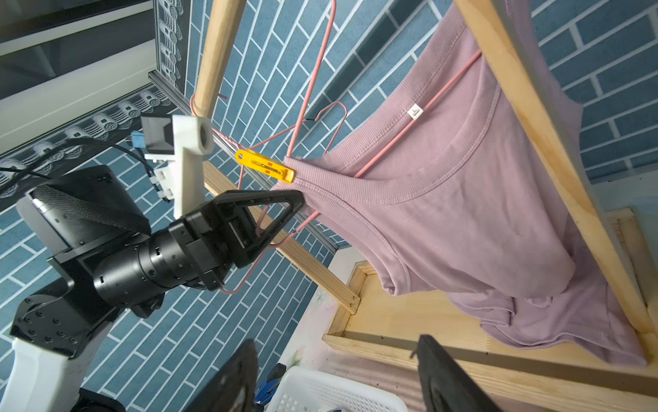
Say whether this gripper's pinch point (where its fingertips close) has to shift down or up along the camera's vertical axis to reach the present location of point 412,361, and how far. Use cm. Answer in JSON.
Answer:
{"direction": "down", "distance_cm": 18.3}

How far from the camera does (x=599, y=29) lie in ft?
1.038

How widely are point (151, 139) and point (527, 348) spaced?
50.1cm

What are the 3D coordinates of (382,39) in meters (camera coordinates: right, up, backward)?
(0.099, 0.320, -0.457)

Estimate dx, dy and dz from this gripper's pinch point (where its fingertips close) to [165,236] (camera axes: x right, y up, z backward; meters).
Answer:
(-0.142, 0.032, -0.100)

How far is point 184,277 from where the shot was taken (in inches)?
7.56

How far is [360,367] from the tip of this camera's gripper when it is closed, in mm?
512

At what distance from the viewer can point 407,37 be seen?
43.4cm

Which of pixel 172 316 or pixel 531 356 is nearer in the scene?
pixel 531 356

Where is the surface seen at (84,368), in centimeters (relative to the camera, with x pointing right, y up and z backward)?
(-31.8, -18.4, -29.6)

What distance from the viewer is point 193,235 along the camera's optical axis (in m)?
0.181

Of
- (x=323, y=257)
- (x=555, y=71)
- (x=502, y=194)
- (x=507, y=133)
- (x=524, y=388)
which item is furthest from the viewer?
(x=323, y=257)

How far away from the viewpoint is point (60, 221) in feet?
0.632

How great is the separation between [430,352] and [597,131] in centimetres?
54.3

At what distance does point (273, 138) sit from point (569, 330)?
2.680 ft

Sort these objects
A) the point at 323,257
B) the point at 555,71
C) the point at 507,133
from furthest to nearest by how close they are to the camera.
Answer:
the point at 323,257
the point at 555,71
the point at 507,133

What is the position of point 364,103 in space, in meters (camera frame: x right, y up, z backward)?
(0.080, 0.253, -0.571)

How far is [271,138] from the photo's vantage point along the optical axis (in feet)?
2.605

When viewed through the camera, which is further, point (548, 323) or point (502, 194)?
point (548, 323)

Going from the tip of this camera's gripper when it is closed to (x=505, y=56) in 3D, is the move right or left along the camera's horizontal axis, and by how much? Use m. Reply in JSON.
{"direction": "right", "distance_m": 0.116}

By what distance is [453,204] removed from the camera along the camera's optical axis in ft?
0.831

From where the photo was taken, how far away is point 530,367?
0.316 metres

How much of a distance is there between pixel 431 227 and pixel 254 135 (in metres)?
0.753

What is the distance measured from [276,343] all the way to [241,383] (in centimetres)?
91.2

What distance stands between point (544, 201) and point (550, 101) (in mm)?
129

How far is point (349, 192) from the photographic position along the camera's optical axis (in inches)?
9.46
